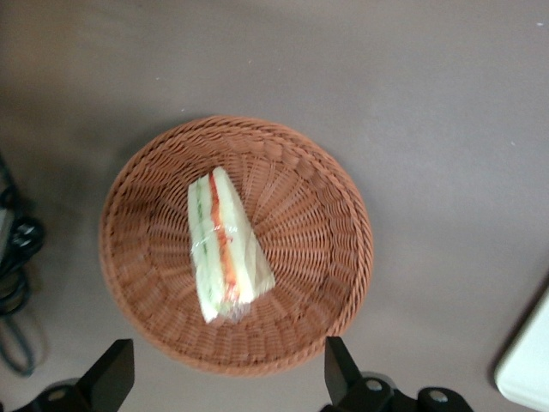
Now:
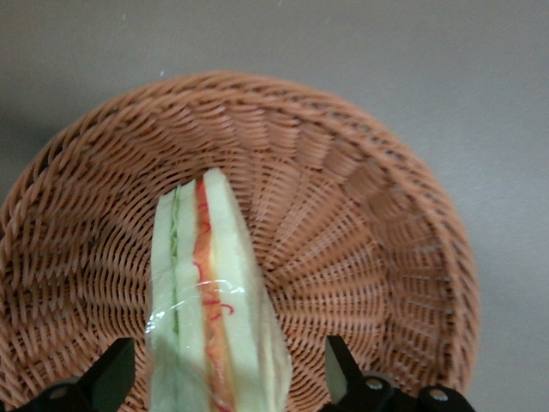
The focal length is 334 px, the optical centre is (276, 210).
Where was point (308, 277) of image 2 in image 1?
[279, 226]
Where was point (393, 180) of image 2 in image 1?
[316, 168]
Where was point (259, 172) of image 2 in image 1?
[245, 166]
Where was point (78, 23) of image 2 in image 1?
[131, 84]
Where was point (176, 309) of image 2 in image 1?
[204, 242]
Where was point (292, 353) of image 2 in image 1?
[274, 272]
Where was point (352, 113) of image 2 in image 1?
[289, 133]
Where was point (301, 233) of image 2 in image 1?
[272, 200]
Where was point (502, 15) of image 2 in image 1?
[387, 57]
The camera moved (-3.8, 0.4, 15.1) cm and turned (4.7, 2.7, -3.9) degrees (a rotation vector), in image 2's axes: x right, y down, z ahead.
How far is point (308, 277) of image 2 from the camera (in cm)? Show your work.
In image 1: (279, 226)
Lens distortion: small
With the camera's turn undone = (279, 226) rotated by (-4.7, -2.7, 3.9) degrees = (261, 253)
Parallax in x = 261 - 308 = -47 px
Pixels from centre = 261 - 276 = -15 px
Depth = (focal length × move right - pixels from centre × move ahead) / parallax = (334 × (-3.8) - (-15) × 15.1) / (-47) = (-1269.2 - (-226.5)) / (-47) = -1042.7 / (-47) = 22.2 cm
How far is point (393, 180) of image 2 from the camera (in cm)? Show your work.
In image 1: (316, 168)
Lens distortion: small
With the camera's turn undone = (316, 168) rotated by (-4.7, -2.7, 3.9) degrees = (302, 198)
Parallax in x = 302 - 393 = -91 px
Pixels from centre = 302 - 276 = 26 px
Depth = (focal length × move right - pixels from centre × move ahead) / parallax = (334 × (-3.8) - 26 × 15.1) / (-91) = (-1269.2 - 392.6) / (-91) = -1661.8 / (-91) = 18.3 cm
